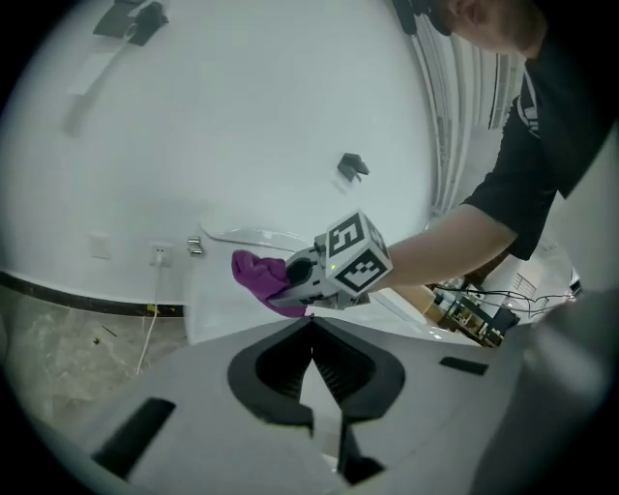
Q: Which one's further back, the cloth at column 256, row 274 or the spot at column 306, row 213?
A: the spot at column 306, row 213
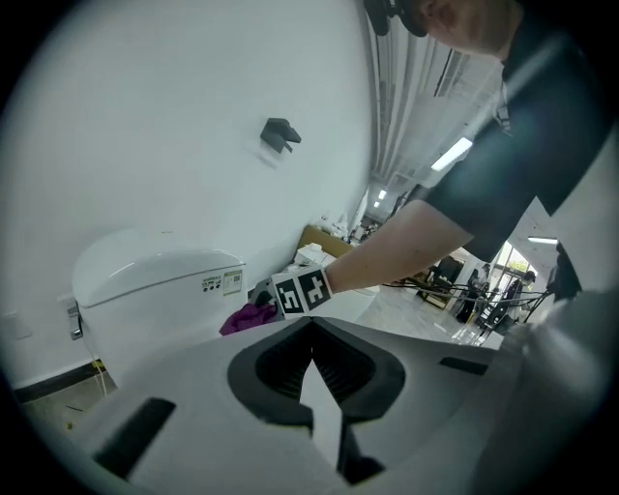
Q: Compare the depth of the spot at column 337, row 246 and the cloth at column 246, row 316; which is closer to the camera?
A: the cloth at column 246, row 316
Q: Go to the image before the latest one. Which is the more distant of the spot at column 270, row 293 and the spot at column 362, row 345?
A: the spot at column 270, row 293
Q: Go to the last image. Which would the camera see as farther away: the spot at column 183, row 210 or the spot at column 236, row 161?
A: the spot at column 236, row 161
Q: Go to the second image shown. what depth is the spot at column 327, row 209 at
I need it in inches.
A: ~70.0 inches
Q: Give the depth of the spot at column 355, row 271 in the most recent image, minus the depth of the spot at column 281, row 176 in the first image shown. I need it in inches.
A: -13.4 inches
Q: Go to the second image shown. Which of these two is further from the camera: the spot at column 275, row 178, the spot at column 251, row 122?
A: the spot at column 275, row 178
